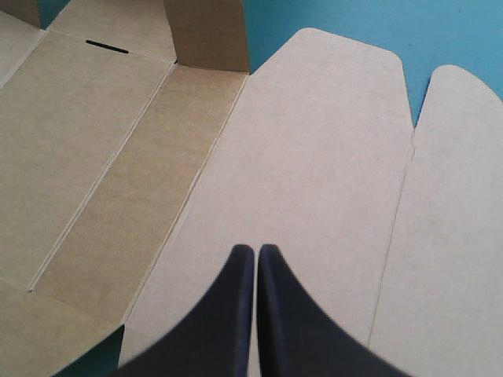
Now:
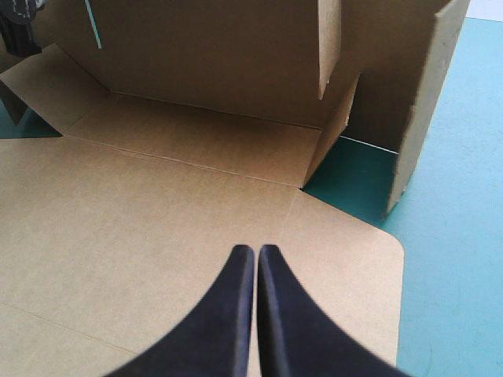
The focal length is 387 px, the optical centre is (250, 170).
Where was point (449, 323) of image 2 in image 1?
out of view
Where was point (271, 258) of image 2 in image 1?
on the gripper
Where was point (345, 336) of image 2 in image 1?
on the gripper
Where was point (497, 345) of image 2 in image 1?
out of view
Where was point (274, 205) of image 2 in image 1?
hidden
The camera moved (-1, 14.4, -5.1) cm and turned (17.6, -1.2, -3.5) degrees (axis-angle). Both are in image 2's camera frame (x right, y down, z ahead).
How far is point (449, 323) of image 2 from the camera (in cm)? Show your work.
In image 1: out of view, so can't triangulate
Depth by eye ~ 27.3 cm
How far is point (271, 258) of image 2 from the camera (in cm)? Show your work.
In image 1: it moves with the camera, so can't triangulate
Depth by eye ~ 10.7 cm
